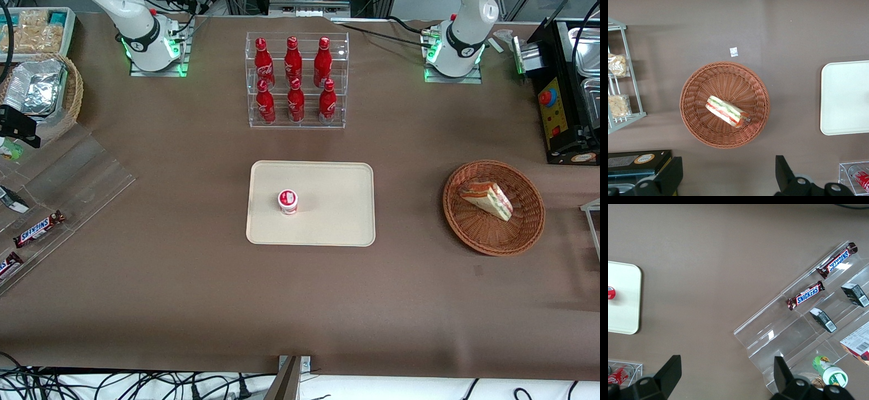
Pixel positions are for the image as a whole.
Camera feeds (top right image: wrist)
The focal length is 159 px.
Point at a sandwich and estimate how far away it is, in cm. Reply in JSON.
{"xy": [727, 111], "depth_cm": 47.8}
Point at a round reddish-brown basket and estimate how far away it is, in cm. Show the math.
Location: (730, 77)
Endpoints: (679, 105), (769, 105)
Apparent span = 769 - 679 = 90 px
Actual span ≈ 29.6 cm
Distance from the camera = focal length * actual span / apparent span = 159 * 29.6 / 90 = 52.3 cm
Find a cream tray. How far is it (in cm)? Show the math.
Location: (844, 97)
Endpoints: (844, 62), (844, 133)
Apparent span = 133 - 62 = 71 px
Actual span ≈ 26.6 cm
Distance from the camera = focal length * actual span / apparent span = 159 * 26.6 / 71 = 59.6 cm
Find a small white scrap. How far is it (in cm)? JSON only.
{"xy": [734, 51], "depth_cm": 54.3}
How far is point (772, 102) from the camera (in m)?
0.575
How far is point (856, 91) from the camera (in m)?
0.566
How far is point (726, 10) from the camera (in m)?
0.522
